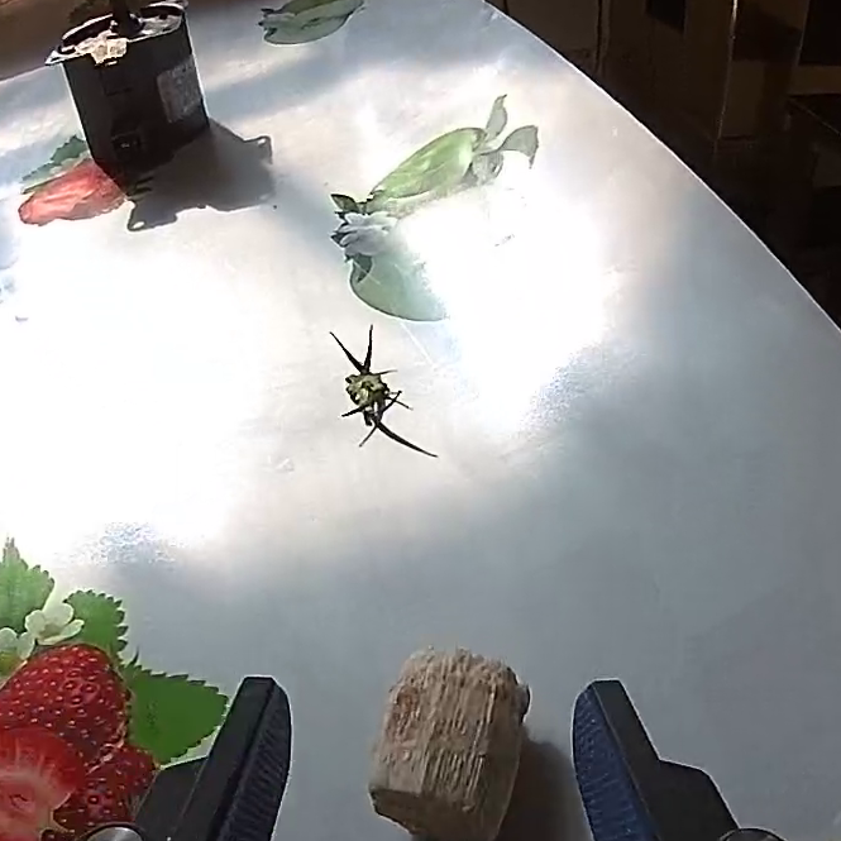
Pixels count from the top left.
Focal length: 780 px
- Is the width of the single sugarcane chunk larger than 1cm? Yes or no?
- Yes.
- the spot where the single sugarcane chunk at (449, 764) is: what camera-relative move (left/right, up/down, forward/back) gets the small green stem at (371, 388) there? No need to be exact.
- Right by 2cm, down by 7cm, back by 9cm.
